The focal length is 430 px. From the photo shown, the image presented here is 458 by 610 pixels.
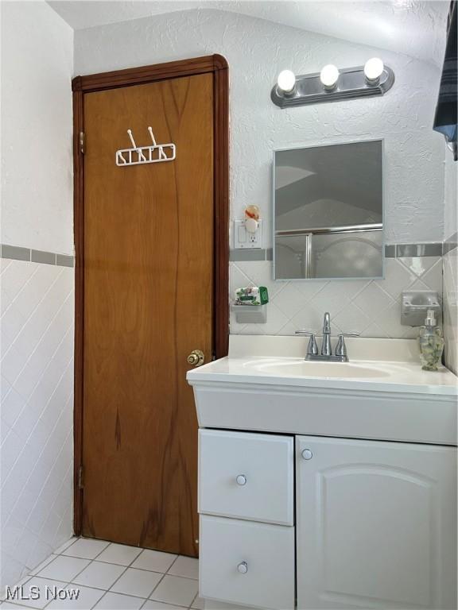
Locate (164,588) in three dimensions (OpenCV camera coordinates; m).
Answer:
(-0.24, 1.06, 1.59)

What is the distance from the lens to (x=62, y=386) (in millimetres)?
1909

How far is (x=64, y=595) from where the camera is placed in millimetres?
1537

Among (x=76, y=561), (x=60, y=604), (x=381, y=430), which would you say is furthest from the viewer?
(x=76, y=561)

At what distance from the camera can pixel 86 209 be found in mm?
1980

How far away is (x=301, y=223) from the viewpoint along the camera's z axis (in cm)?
173

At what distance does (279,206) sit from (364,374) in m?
0.75

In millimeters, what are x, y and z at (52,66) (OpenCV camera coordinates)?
(-774, -1050, 1877)

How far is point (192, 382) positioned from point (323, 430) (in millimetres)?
420

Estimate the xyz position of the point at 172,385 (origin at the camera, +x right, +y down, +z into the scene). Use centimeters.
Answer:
(-24, 35, 185)

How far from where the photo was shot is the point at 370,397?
119cm

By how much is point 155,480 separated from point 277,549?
736 mm

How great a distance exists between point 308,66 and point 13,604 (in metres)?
2.30

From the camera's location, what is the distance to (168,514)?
1.84m

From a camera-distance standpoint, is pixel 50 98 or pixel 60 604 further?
pixel 50 98

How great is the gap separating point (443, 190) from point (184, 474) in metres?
1.53

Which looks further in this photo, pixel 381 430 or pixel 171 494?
pixel 171 494

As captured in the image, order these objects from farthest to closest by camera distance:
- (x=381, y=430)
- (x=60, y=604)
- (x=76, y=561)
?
(x=76, y=561) → (x=60, y=604) → (x=381, y=430)

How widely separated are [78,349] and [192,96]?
1.24m

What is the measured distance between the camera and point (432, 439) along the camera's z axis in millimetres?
1179

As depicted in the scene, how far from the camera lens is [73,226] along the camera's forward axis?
6.51 feet

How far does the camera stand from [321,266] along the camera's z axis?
170 centimetres

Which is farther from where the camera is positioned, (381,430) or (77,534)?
(77,534)
